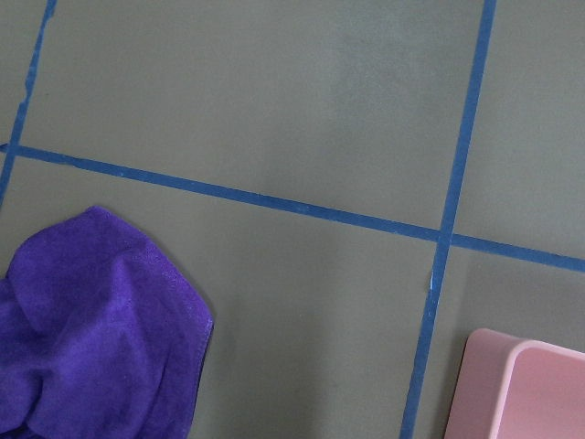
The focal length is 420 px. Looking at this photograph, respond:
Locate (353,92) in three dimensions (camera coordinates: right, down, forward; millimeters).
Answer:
(52, -110, 370)

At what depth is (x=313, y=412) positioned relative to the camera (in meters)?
0.352

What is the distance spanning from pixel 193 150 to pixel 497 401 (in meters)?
0.300

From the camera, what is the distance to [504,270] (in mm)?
346

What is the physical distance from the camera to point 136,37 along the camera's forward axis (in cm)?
39.5

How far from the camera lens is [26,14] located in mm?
409

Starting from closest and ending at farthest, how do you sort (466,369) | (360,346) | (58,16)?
(466,369), (360,346), (58,16)

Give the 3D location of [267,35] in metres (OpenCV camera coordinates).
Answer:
(-0.024, -0.166, 0.383)

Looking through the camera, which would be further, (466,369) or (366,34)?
(366,34)

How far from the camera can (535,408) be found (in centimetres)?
33.3

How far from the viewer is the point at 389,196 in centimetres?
36.0

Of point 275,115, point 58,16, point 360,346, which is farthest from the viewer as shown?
point 58,16

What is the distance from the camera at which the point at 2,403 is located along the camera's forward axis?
13.35 inches

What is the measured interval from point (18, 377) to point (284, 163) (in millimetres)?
275

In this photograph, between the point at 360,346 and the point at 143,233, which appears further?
the point at 143,233

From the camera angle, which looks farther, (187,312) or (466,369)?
(187,312)

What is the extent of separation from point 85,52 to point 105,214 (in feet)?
0.516

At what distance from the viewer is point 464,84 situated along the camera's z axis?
36.1 cm

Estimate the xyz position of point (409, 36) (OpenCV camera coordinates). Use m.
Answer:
(0.102, -0.159, 0.369)

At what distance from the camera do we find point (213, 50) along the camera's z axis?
0.387 metres

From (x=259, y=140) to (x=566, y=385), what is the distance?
0.320 meters

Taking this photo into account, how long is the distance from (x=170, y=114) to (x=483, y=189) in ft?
0.926

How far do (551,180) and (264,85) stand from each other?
0.256m
